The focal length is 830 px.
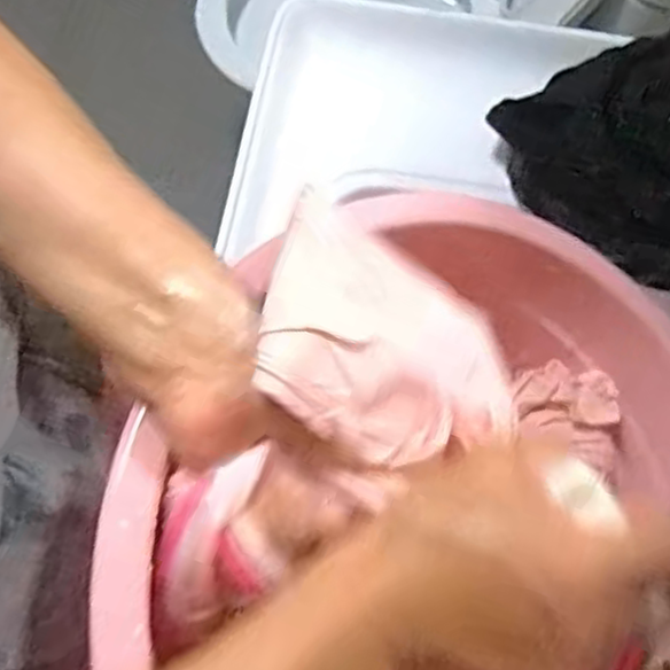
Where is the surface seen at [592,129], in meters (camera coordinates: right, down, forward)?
(0.191, -0.153, 0.590)

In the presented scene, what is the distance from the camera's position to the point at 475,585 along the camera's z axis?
31.9 centimetres

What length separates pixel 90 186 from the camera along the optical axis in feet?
1.196

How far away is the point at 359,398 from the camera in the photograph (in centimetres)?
33.7

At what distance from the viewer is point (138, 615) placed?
1.184 feet

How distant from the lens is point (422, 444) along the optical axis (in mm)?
345

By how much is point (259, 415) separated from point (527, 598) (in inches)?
5.05

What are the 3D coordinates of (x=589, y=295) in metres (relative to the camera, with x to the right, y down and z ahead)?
(0.168, -0.027, 0.538)

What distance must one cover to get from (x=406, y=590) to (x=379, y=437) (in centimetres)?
5.9

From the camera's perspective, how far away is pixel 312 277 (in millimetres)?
342

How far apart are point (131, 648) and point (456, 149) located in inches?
17.56

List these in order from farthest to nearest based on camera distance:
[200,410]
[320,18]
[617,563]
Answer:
[320,18] > [200,410] > [617,563]

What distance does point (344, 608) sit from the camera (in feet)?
1.033

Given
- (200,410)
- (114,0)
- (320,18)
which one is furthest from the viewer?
(114,0)

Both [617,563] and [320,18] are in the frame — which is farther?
[320,18]

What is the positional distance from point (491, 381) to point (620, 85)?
326 mm

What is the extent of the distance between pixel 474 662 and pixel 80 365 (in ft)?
0.813

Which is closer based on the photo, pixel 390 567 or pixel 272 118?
pixel 390 567

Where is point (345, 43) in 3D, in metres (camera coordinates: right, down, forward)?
(0.009, -0.241, 0.659)

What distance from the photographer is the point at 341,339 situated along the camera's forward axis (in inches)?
13.04

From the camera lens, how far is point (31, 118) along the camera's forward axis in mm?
364

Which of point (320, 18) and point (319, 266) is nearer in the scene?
point (319, 266)

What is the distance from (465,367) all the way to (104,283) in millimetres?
160
